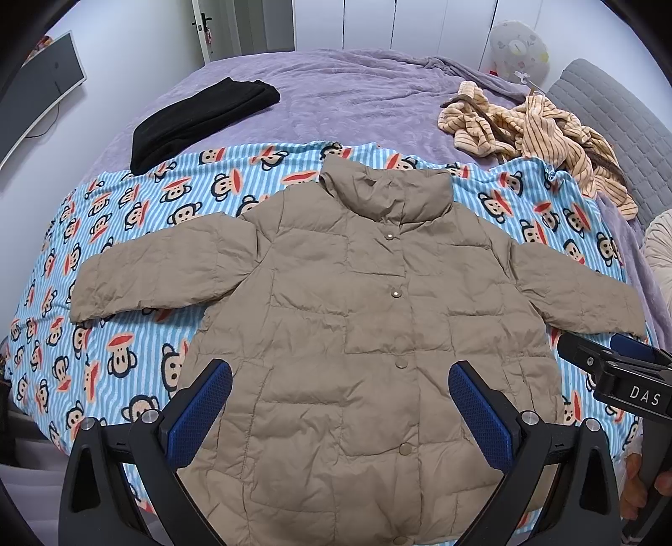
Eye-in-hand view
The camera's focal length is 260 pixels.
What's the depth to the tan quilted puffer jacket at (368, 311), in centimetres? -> 33.4
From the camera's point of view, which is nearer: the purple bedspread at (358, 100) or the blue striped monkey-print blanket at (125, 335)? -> blue striped monkey-print blanket
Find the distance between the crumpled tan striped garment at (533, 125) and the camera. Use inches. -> 15.8
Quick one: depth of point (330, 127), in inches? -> 22.3
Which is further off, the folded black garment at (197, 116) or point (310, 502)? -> folded black garment at (197, 116)
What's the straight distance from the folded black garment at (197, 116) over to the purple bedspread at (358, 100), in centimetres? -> 47.4
